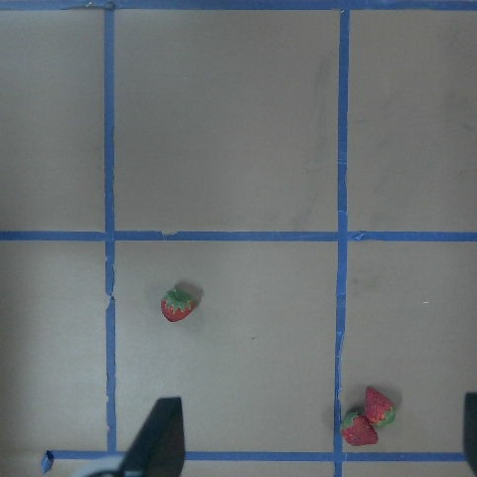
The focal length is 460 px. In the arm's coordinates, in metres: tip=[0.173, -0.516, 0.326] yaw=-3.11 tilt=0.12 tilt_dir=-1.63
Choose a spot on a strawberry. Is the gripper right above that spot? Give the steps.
Strawberry: at (358, 432)
Spot straight below the gripper: (298, 298)
Gap right in the image ~ 0.058 m
Gap up in the image ~ -0.136 m
Image right, in the arm's axes = (cos(yaw), sin(yaw)) = (cos(-3.11), sin(-3.11)) = (-1.000, -0.032)
Image up, in the arm's axes = (-sin(yaw), cos(yaw)) = (0.032, -1.000)
Move = gap right * image right + gap up * image up = 0.058 * (-1.000, -0.032) + (-0.136) * (0.032, -1.000) = (-0.062, 0.134) m
Goal = tip + move = (0.173, -0.516) + (-0.062, 0.134) = (0.111, -0.382) m
Length of the move = sqrt((-0.062)**2 + 0.134**2) = 0.148 m
Lined up (within 0.02 m)? 0.148 >= 0.02, so no
